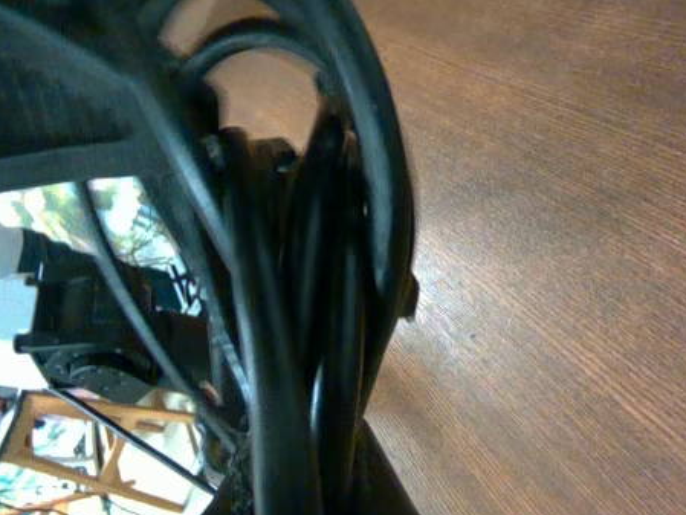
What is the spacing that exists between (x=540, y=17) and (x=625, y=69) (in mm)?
75

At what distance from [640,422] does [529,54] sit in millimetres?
216

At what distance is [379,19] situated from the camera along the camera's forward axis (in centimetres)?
43.5

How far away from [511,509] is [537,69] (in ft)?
0.798

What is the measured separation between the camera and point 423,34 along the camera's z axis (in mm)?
385

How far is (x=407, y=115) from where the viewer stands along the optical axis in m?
0.373

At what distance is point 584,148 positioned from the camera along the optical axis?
0.864ft

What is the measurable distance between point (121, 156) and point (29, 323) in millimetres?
234

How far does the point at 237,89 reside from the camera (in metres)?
0.620

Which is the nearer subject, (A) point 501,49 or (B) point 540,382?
(B) point 540,382

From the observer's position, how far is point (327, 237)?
7.7cm

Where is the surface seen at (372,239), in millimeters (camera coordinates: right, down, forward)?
(5, -3, 79)

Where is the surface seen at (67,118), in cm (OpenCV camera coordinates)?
(-6.3, -3.2, 11.0)

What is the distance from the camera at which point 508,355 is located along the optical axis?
26.1cm

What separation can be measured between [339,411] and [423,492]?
0.234 m

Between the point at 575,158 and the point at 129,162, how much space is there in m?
0.231

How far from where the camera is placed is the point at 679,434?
0.655ft

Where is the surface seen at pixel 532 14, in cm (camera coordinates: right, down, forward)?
(11.8, -15.2, 31.4)

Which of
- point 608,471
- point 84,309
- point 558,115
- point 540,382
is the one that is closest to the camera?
point 608,471

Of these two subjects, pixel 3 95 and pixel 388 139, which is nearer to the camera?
pixel 388 139

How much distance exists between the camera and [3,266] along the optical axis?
1.026ft

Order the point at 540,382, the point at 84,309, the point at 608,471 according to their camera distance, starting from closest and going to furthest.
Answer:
the point at 608,471
the point at 540,382
the point at 84,309

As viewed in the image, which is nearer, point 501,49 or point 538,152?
point 538,152
